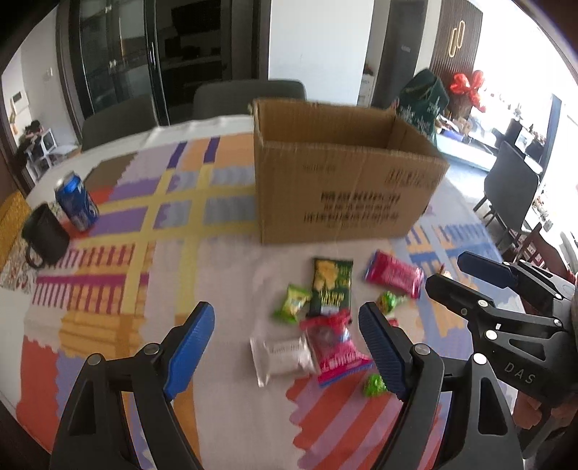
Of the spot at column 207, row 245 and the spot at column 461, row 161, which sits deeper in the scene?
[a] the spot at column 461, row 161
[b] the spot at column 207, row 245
a
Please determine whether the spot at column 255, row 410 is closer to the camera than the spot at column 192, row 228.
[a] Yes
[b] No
a
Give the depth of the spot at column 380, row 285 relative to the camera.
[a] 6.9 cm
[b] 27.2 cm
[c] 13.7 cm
b
